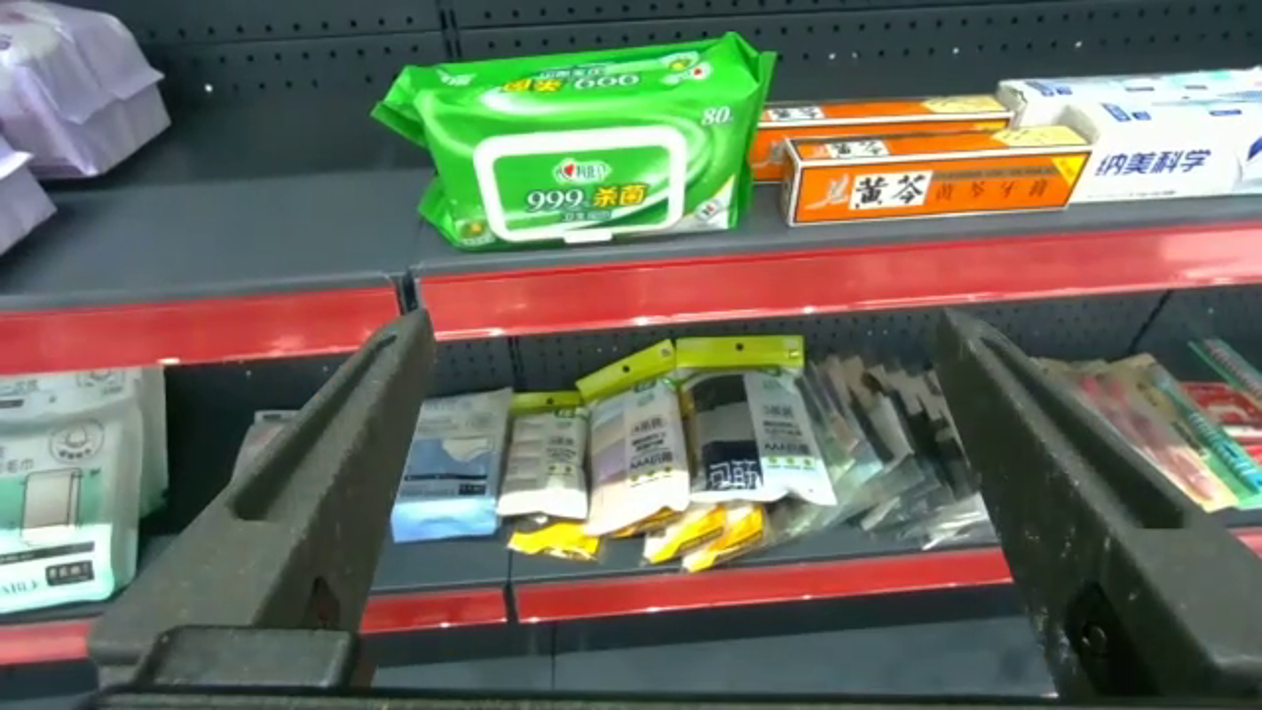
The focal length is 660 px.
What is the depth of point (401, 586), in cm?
69.9
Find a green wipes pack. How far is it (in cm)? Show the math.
Pixel: (572, 160)
Edges: (571, 54), (590, 242)
Size in pixels = √((590 − 571)² + (242 − 54)²) = 189 px
Actual size ≈ 10.7 cm
Distance = focal length × actual size ÷ size in pixels = 660 × 10.7 ÷ 189 = 37.4 cm
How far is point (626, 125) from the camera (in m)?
0.342
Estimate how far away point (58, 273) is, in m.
0.412
